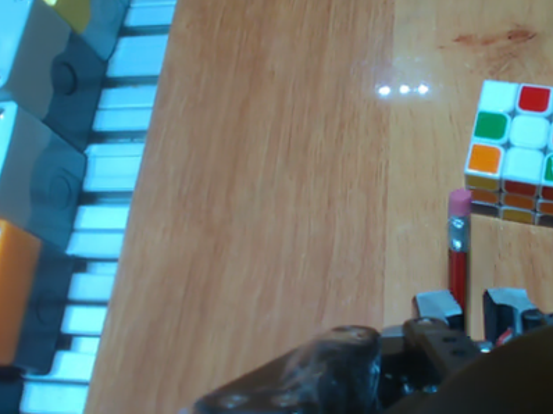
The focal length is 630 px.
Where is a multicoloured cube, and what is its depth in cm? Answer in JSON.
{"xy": [527, 156], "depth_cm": 30.8}
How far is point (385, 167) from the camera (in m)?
0.382
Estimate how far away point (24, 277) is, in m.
0.352
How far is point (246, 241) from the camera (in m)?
0.377
